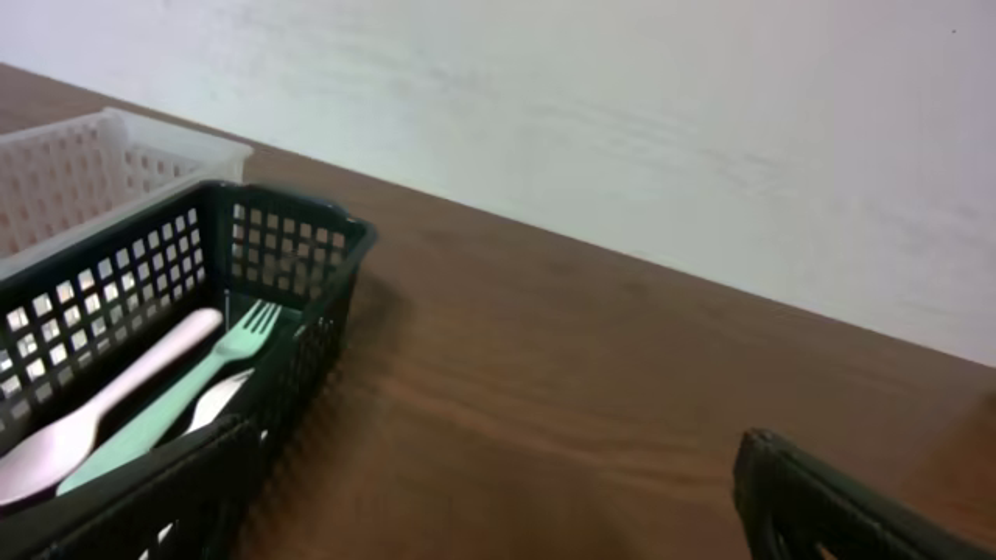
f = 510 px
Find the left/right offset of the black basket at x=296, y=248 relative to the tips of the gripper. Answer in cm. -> Approximately 13.8 centimeters left.
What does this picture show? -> A dark basket holding plastic utensils sits next to a white basket on a brown wooden surface, with a white wall behind and dark gripper fingers at the bottom edge.
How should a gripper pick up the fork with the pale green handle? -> Grip it gently by the middle of its handle
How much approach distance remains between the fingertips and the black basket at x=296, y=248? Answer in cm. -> 25.3 centimeters more.
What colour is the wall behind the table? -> White
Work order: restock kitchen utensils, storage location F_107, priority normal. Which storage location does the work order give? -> F_107
